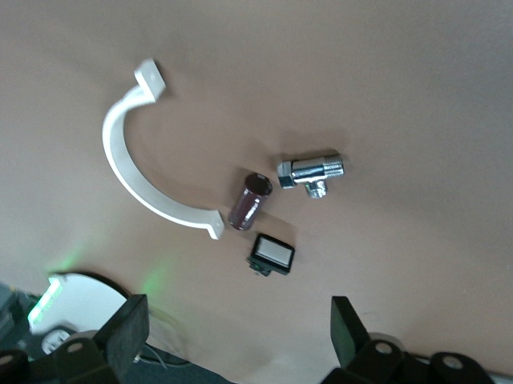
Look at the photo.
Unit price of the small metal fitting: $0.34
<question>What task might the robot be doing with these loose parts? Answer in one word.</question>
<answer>Picking</answer>
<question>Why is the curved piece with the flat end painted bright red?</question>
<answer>It isn't red; the curved piece is white.</answer>
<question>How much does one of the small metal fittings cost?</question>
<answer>$0.34 each</answer>
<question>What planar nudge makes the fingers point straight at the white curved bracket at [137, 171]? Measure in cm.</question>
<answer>12.8 centimetres left, then 7.3 centimetres up</answer>
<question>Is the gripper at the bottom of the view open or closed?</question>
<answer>The gripper is open, with its two black fingers spread apart.</answer>
